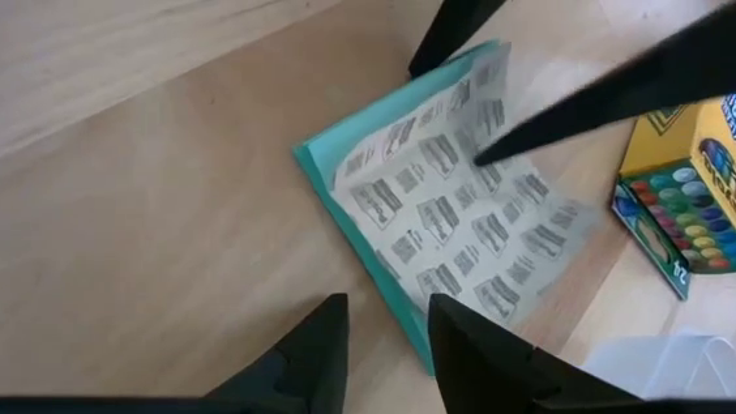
- Tell me whether the jaws would still fall short of the cardboard crayon box located at [697, 196] once pushed 6 cm along their axis. Reply YES or NO.
- YES
- Shift needed to aim at the cardboard crayon box located at [697, 196], excluding any forward motion? Answer in cm.
- The move is 13.3 cm right and 1.1 cm up.
